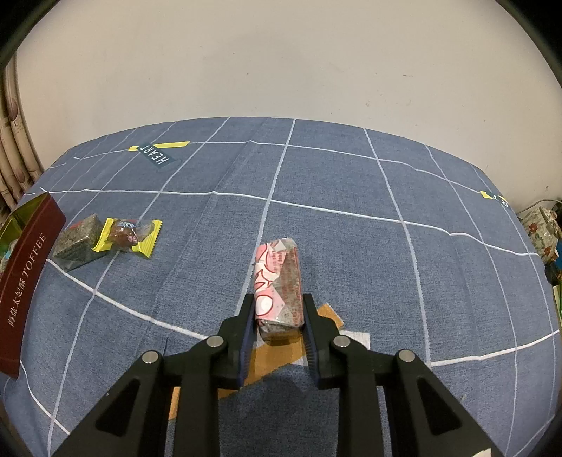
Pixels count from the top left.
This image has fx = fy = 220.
The span of the pink-wrapped snack bar from edge to edge is 0.9 in.
The distance between the lens and the blue grid cloth is 5.6 in.
The longest measurement of the pink-wrapped snack bar is around 2.2 in.
The pink-wrapped snack bar has a depth from the camera of 4.1 in.
